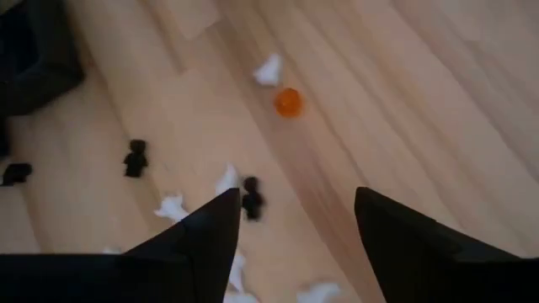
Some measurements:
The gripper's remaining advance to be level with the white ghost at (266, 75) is 140 mm.
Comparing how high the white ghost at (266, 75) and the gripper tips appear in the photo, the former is higher.
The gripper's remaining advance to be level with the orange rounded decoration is 127 mm.
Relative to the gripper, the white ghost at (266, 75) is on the left.
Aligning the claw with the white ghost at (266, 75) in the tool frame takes 14 mm to the left and 35 mm up.
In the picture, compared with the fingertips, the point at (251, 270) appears lower.
